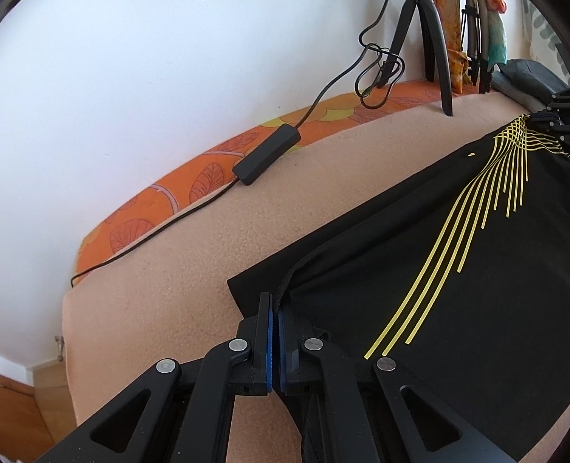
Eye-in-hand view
Prompt: Find an inline box and give the pixel.
Response: [267, 154]

Prompt: how far between the spot at [366, 180] and the spot at [408, 98]
Use a full sentence.
Response: The Euclidean distance from the spot at [366, 180] to the spot at [408, 98] measures 19 cm.

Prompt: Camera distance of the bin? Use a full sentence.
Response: I can't spot any bin.

Prompt: How far is the spot at [147, 337] to the spot at [369, 259]? Use a full sentence.
Response: In the real scene, the spot at [147, 337] and the spot at [369, 259] are separated by 17 cm, point to point.

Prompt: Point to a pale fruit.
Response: I can't answer that: there isn't a pale fruit in the photo.

